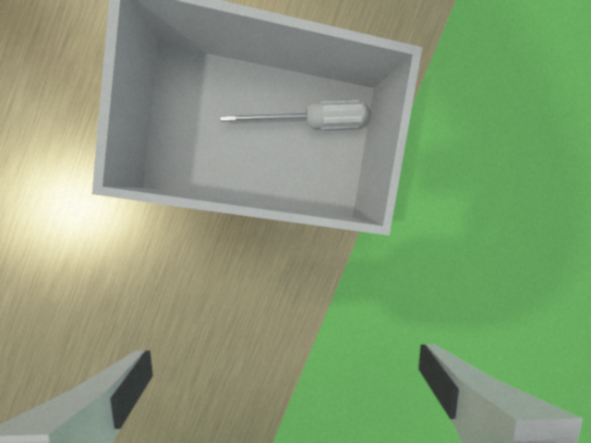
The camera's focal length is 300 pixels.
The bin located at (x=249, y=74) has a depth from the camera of 214mm.
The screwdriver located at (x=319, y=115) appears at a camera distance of 206mm.
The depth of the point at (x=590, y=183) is 262mm.
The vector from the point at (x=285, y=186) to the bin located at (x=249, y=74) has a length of 83mm.
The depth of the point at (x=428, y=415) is 265mm.
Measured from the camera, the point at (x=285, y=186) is 225mm away.
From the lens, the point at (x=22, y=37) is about 196mm away.
